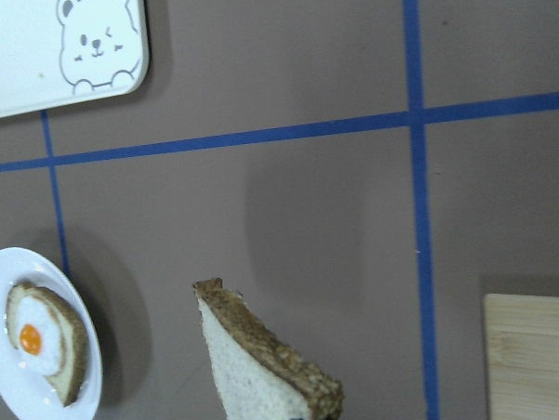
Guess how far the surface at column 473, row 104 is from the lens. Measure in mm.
274 mm.
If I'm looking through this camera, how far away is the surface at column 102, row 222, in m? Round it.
0.45 m.
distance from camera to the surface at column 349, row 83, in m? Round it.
0.31 m.
